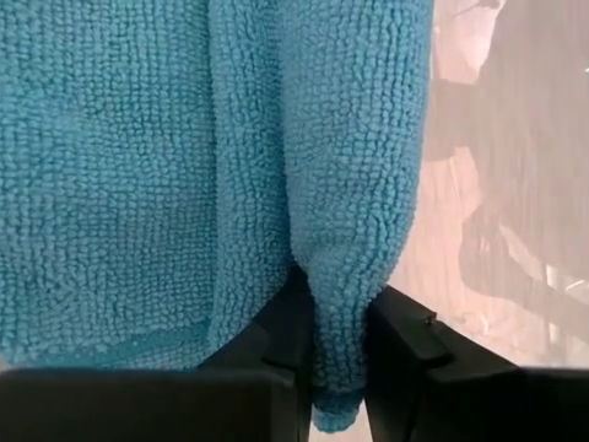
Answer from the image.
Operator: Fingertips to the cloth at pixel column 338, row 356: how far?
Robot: About 2.8 cm.
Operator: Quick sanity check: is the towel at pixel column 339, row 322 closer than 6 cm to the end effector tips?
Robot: Yep.
